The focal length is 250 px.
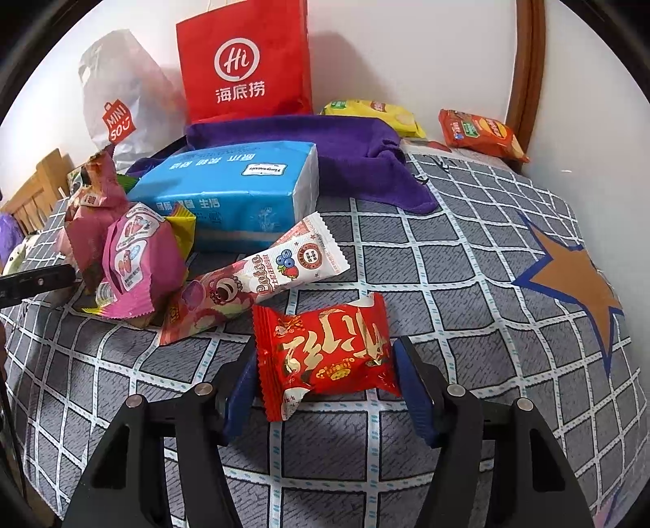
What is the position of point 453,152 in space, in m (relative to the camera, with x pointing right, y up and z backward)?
(0.213, 0.215, -0.356)

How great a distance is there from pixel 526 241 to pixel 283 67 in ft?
1.35

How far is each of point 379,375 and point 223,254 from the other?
0.14 metres

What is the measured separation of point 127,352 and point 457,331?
19.9 cm

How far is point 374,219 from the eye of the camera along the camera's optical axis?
7.92 inches

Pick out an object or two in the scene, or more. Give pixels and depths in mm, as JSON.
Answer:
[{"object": "red packet", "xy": [325, 353], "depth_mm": 102}]

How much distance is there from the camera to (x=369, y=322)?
11.3 cm

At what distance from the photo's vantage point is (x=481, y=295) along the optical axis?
0.14m

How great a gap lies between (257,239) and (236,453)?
12.9cm

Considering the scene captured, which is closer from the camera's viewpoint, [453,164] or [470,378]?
[470,378]

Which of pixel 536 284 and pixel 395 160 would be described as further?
pixel 395 160

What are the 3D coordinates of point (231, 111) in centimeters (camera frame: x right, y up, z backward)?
(-17.4, 29.3, -34.7)

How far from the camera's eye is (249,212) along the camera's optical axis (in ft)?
0.47

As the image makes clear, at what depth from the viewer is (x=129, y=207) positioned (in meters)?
0.13

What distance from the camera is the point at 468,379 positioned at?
10.7 centimetres

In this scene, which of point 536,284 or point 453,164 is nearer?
point 536,284

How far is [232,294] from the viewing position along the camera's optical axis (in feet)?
0.42

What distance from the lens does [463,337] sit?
0.412 feet
